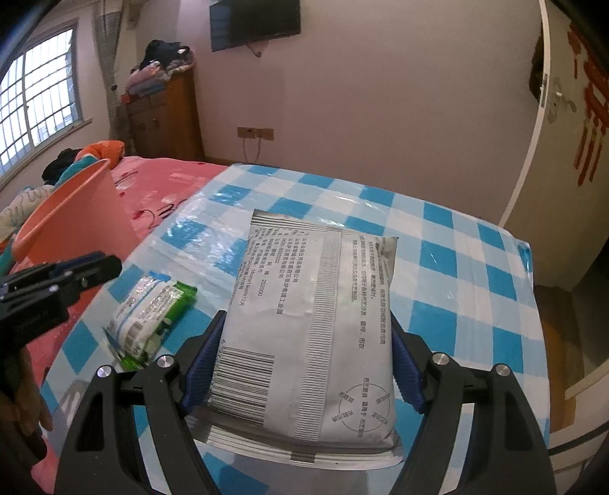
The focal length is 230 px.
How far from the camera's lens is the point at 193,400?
0.061m

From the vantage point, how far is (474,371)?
0.063m

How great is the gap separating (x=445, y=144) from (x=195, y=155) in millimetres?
1971

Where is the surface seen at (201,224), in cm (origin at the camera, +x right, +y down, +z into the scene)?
(-15.3, -4.1, 31.5)

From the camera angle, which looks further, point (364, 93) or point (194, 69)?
point (194, 69)

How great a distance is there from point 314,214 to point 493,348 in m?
0.299

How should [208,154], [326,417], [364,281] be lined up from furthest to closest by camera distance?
1. [208,154]
2. [364,281]
3. [326,417]

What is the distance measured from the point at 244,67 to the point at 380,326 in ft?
5.842

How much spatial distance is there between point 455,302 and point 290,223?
21.6 centimetres

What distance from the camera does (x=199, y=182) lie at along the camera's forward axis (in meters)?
0.641

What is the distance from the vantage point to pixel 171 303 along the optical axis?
204 mm

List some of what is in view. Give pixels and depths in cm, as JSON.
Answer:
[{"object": "green-and-white packet", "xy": [150, 324], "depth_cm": 18.2}, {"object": "checked tablecloth", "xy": [438, 244], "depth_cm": 30.0}]

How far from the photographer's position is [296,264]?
0.116 meters

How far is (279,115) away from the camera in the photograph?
1.373m

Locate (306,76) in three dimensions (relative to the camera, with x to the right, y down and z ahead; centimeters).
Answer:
(-0.7, -105.2, 111.3)

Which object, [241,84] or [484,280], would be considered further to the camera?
[241,84]

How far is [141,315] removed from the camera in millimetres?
185

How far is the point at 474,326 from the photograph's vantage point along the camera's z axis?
0.206m
